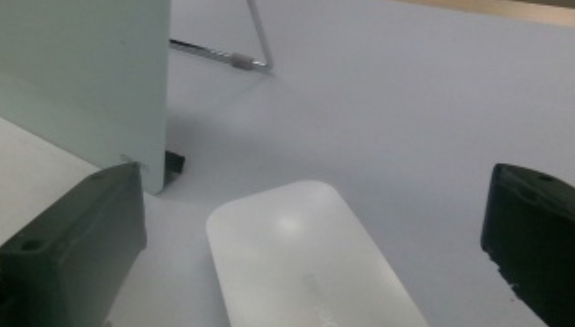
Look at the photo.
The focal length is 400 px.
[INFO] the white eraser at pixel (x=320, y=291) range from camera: 15.9cm
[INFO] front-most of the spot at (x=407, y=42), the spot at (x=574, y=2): the spot at (x=407, y=42)
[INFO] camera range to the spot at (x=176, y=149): 24.3cm
